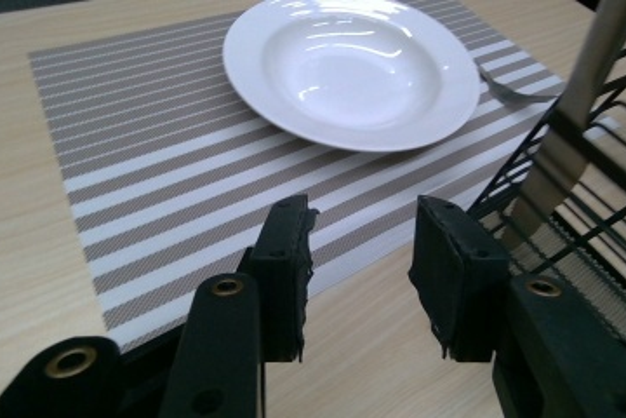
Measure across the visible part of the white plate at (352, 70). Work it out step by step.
True size ≈ 20.3 cm
Edge pixels: (228, 75), (477, 75)
Apparent size = 477 − 228 = 249 px
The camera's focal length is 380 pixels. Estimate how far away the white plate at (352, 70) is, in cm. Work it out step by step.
Distance = focal length × true size / apparent size = 380 × 20.3 / 249 = 31.0 cm
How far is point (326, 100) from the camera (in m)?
0.317
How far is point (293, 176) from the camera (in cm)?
27.8
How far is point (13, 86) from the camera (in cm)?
29.2
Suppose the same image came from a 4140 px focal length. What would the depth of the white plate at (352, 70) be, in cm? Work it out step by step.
Distance = focal length × true size / apparent size = 4140 × 20.3 / 249 = 337.5 cm
